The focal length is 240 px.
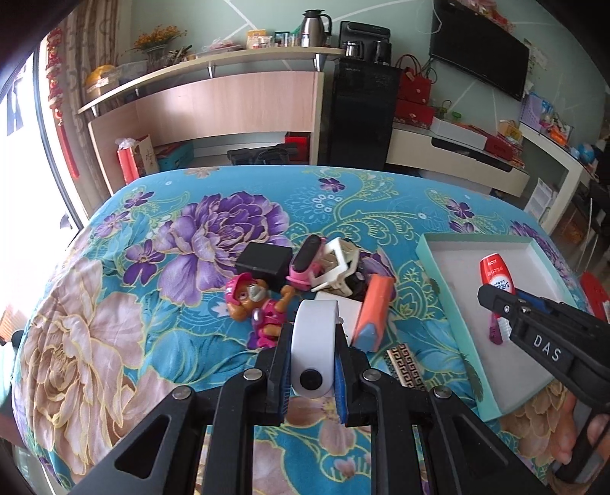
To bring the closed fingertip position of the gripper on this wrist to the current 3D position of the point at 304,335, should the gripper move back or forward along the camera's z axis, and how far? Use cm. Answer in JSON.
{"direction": "back", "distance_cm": 3.3}

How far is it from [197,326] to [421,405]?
20.0cm

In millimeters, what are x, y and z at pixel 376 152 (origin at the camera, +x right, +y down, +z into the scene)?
(380, -658, 1176)

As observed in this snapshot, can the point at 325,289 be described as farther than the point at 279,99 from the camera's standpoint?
No

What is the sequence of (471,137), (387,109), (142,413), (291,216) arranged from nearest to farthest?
(142,413), (291,216), (387,109), (471,137)

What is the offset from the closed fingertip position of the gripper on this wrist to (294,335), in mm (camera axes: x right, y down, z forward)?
(-6, -6, -32)

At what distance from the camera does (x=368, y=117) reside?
1.019m

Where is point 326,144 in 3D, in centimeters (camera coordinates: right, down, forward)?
(10.8, -77.7, 131.6)

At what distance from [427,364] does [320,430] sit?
11.4cm

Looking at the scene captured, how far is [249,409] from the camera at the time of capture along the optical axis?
64 mm

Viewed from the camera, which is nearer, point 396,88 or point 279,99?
point 396,88

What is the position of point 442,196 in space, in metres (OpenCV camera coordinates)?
(0.257, -0.140, 0.385)

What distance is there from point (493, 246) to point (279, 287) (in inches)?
13.43

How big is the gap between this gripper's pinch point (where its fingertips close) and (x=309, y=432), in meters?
0.092

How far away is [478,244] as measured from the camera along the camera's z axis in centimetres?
28.8

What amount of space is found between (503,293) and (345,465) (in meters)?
0.169

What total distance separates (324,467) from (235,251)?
24.4 cm

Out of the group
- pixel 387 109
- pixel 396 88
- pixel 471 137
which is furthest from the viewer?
pixel 471 137

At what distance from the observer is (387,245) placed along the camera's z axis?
295 millimetres

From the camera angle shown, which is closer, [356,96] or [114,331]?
[114,331]

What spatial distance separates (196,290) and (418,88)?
1596 millimetres

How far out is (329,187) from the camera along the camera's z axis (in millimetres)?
366

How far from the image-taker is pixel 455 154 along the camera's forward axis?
112.9cm

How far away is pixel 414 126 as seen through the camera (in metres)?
1.168

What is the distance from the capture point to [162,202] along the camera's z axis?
34.0 centimetres

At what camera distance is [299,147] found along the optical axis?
130.0 centimetres

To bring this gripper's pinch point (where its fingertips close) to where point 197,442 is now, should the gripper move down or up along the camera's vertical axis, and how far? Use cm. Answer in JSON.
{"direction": "down", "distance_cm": 2.3}
